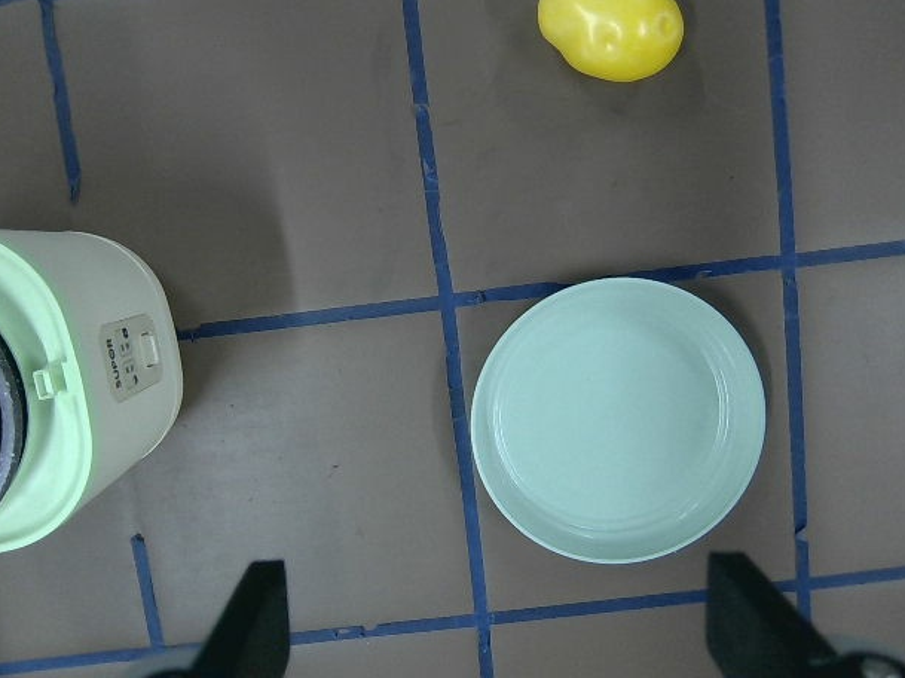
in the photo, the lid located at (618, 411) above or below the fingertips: Above
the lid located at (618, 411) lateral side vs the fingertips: Right
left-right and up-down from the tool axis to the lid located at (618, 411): Right: 11 cm, down: 4 cm
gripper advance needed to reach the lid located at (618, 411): 33 cm
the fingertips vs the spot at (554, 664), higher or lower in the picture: Higher
